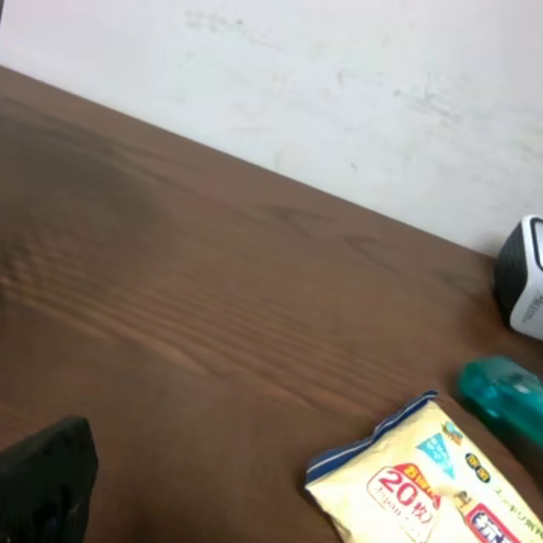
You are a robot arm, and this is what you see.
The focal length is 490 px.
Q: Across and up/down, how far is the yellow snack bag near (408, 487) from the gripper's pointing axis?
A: right 4.5 cm, down 14.2 cm
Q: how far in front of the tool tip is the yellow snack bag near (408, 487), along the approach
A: around 11.0 cm
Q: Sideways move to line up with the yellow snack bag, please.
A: right 4.5 cm
